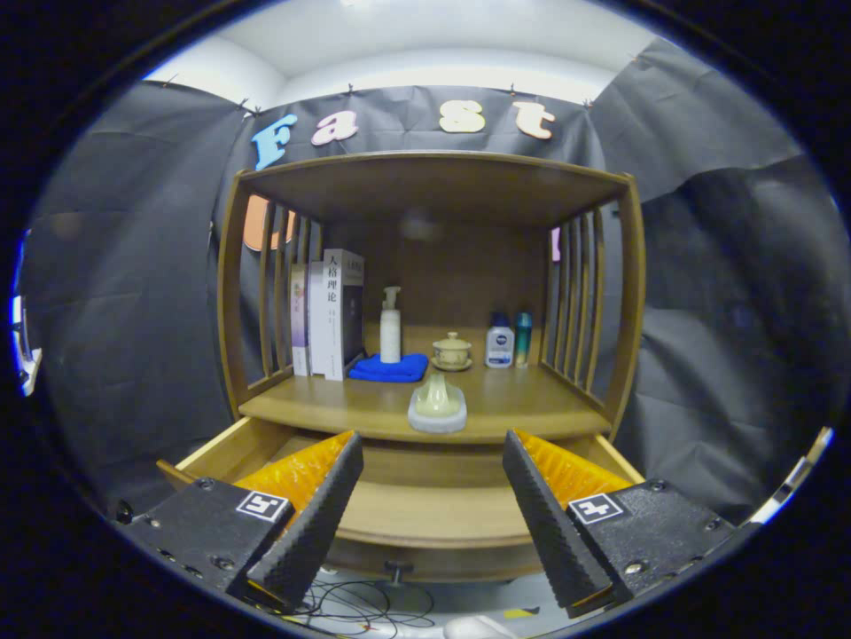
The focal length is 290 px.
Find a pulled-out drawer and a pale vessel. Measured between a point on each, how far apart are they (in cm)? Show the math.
Pulled-out drawer: pixel (433, 510), depth ≈ 27.9 cm
Pale vessel: pixel (437, 404), depth ≈ 33.2 cm
Gap in the image plane ≈ 15.4 cm
Depth gap = 33.2 − 27.9 = 5.3 cm
Total distance = √(gap in the image plane² + depth gap²) = √(15.4² + 5.3²) = 16.3 cm
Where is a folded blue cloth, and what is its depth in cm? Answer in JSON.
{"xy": [390, 368], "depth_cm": 52.4}
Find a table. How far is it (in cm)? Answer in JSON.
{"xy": [521, 404], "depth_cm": 41.6}
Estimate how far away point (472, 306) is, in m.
0.64
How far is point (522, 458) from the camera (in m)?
0.11
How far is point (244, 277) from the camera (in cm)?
95.9
